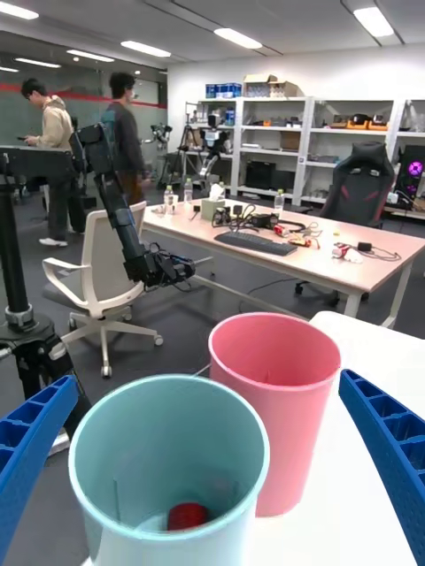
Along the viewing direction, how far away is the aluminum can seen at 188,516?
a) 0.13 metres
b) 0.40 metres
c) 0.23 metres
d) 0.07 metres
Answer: b)
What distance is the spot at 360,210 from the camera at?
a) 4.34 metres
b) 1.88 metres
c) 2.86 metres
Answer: c)
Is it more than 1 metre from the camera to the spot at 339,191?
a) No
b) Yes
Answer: b)
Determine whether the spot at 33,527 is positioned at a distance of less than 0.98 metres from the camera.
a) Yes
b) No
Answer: b)
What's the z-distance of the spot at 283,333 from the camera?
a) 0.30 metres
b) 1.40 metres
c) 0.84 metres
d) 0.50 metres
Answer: d)
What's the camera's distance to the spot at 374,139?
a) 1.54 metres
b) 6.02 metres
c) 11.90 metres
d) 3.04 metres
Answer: b)
